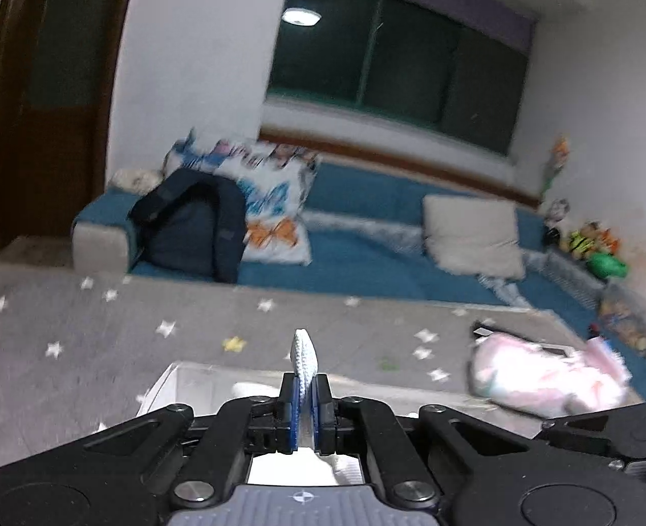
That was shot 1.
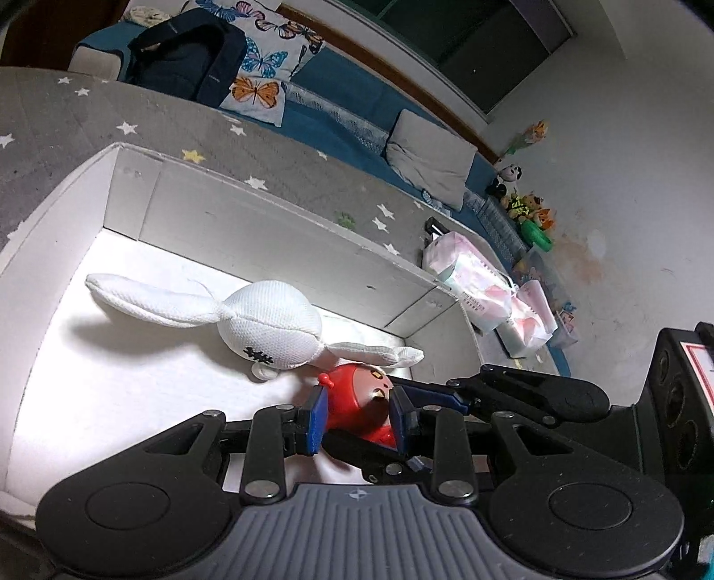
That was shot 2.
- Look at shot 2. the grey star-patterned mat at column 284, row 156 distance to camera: 0.38 m
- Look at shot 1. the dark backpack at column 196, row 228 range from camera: 1.20 m
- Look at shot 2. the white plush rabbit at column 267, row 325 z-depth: 0.17 m
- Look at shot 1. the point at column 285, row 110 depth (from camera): 2.23 m
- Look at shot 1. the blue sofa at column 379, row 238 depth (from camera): 1.93 m
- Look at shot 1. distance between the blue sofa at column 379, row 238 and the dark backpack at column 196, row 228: 1.02 m
